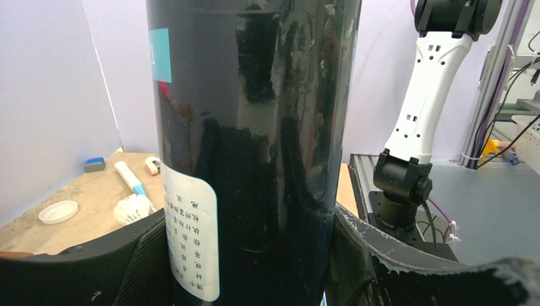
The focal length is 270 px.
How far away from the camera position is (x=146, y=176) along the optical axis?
2.313ft

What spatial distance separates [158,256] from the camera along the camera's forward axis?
103mm

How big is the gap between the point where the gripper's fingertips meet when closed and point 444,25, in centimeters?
40.6

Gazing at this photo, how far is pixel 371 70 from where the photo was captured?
689 mm

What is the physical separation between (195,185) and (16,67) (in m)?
0.725

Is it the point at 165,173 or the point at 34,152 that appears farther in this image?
the point at 34,152

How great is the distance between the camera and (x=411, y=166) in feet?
1.396

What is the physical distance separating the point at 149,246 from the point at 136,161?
2.522 feet

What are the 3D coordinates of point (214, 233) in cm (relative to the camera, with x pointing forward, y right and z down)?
(7.7, -1.7, 2.2)

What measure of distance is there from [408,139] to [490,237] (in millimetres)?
252

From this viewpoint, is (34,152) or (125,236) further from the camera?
(34,152)

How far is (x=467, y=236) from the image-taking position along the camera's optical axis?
1.599 ft

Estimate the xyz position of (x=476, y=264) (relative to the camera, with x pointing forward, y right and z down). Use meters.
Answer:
(0.433, 0.325, 0.175)

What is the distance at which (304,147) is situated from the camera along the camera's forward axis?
0.236 ft

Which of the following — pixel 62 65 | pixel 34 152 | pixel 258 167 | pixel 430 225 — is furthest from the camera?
pixel 62 65

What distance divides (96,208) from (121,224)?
9.6 cm

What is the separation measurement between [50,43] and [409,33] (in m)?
0.841

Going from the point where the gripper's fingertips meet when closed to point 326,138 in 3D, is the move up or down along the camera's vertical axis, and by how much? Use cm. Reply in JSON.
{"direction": "up", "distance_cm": 3.0}

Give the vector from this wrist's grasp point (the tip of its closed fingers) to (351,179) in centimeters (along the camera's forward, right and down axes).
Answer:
(54.3, 20.4, 3.5)

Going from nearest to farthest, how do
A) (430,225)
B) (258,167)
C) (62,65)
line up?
1. (258,167)
2. (430,225)
3. (62,65)

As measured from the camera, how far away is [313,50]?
0.210 feet

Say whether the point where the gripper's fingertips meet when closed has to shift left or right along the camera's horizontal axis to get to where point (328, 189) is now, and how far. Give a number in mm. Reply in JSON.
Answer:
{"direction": "right", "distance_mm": 24}

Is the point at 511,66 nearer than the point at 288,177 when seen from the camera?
No

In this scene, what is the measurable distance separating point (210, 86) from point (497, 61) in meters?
0.804

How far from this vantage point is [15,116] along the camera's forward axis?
558 millimetres

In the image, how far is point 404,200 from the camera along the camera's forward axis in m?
0.459

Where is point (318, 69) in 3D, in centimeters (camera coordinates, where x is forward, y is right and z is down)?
(6.6, 1.1, -2.1)
